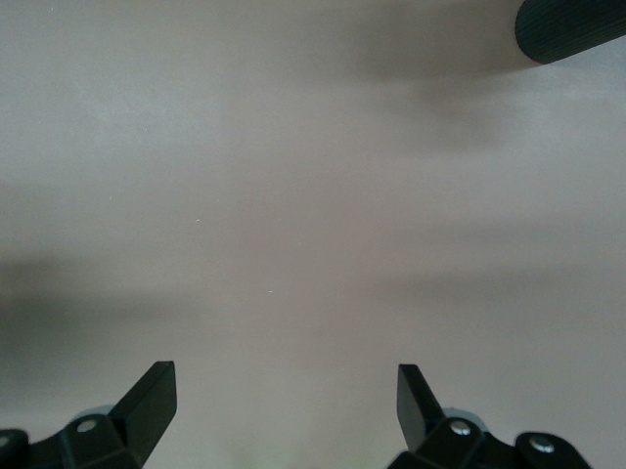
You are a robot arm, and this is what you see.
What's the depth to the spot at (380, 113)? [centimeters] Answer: 53 cm or so.
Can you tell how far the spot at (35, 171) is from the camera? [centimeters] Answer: I'd estimate 54 cm.
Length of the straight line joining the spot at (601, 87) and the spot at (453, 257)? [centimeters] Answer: Somewhere around 31 cm.
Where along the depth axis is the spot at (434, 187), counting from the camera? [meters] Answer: 0.55 m.
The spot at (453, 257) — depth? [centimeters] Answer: Estimated at 58 cm.
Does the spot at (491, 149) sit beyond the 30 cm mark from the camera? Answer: Yes
